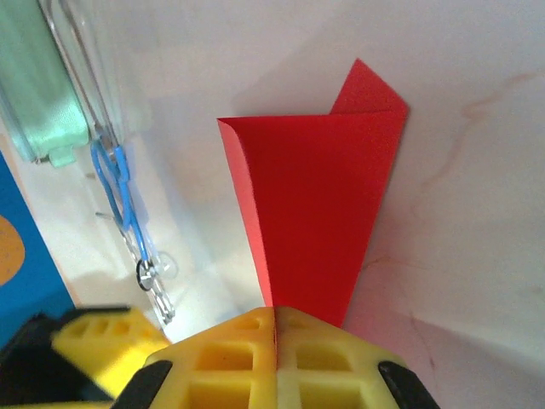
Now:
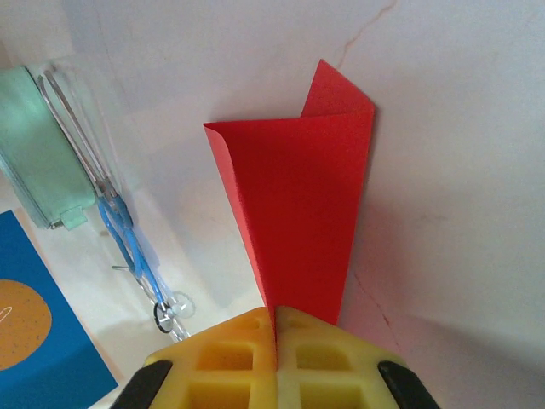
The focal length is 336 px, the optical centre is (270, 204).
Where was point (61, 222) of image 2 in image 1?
[48, 159]
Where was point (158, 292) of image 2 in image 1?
[144, 250]
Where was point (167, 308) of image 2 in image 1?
[150, 266]
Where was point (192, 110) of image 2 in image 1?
[246, 85]
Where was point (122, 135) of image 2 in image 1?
[140, 86]
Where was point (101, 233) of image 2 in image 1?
[87, 175]
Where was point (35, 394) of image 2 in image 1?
[0, 326]
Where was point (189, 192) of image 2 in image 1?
[213, 168]
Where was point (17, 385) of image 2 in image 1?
out of view
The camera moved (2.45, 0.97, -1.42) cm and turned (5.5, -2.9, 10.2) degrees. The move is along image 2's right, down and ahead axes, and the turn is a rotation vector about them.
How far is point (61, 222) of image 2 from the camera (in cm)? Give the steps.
Same point in image 1: (48, 159)
Lens distortion: small
With the camera's turn undone = (48, 159) rotated by (-5.5, 2.9, -10.2) degrees = (71, 229)
Parallax in x = 71 - 61 = 10 px
Pixels from centre = 71 - 270 = -199 px
Depth = (focal length * move right - pixels from centre * move ahead) / parallax = (336 * 2.45 - (-199) * (-1.42)) / 10 = (823.2 - 282.58) / 10 = 540.62 / 10 = 54.1 cm
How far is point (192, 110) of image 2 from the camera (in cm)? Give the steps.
Same point in image 1: (246, 85)
Lens distortion: small
With the camera's turn undone = (246, 85) rotated by (-5.5, 2.9, -10.2) degrees = (246, 125)
Parallax in x = 246 - 192 = 54 px
Pixels from centre = 246 - 270 = -24 px
Depth = (focal length * move right - pixels from centre * move ahead) / parallax = (336 * 2.45 - (-24) * (-1.42)) / 54 = (823.2 - 34.08) / 54 = 789.12 / 54 = 14.6 cm
